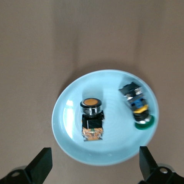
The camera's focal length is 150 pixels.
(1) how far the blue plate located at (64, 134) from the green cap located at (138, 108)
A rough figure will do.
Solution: around 141 mm
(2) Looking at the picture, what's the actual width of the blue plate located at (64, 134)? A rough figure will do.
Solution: around 185 mm
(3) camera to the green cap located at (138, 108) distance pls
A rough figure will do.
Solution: around 237 mm
